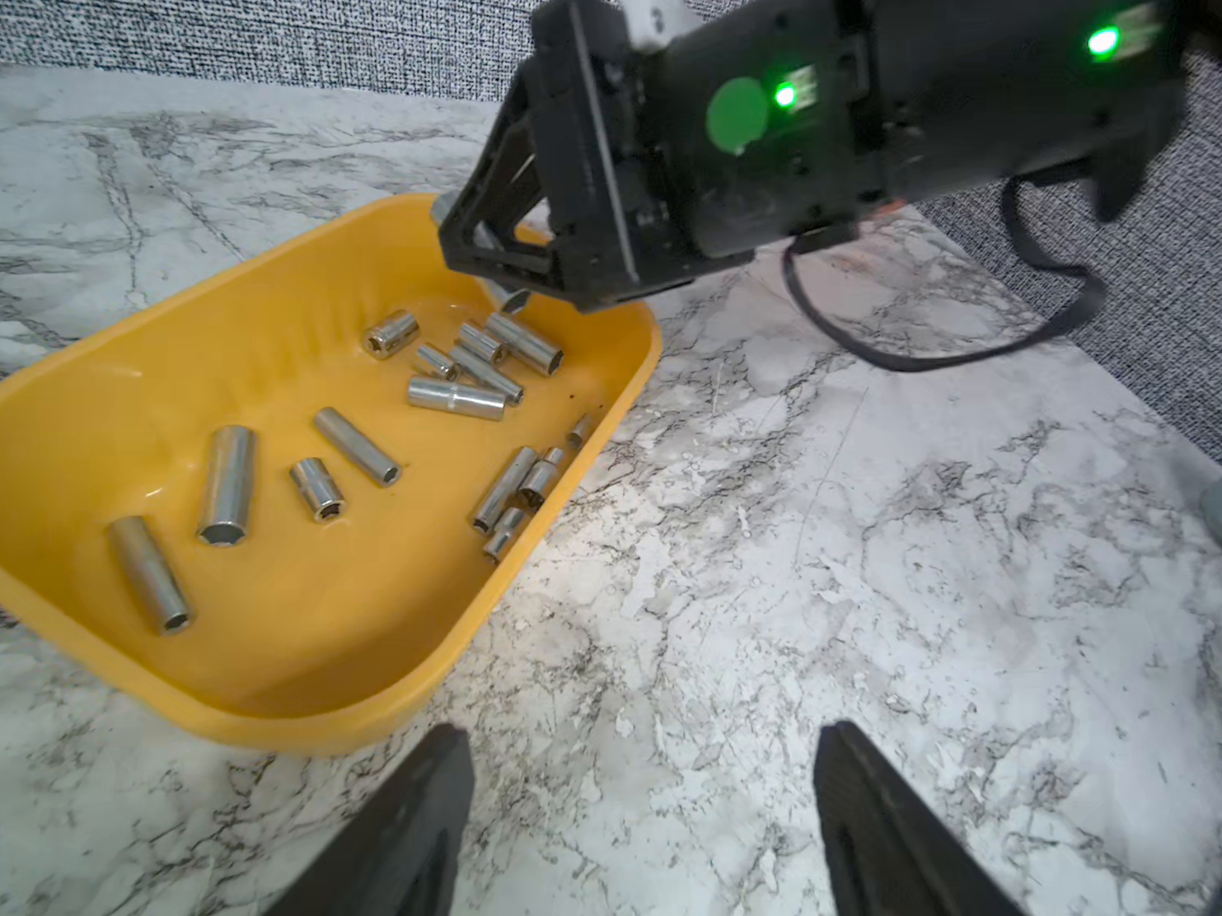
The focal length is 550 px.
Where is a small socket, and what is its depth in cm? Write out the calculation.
Location: (317, 488)
Edge pixels: (302, 459), (335, 519)
Size in pixels = √((335 - 302)² + (519 - 459)²) = 68 px
True size ≈ 2.7 cm
Depth = focal length · true size / size in pixels = 550 · 2.7 / 68 = 21.8 cm
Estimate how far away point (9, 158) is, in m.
0.30
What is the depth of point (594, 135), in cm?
13.7
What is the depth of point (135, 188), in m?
0.31
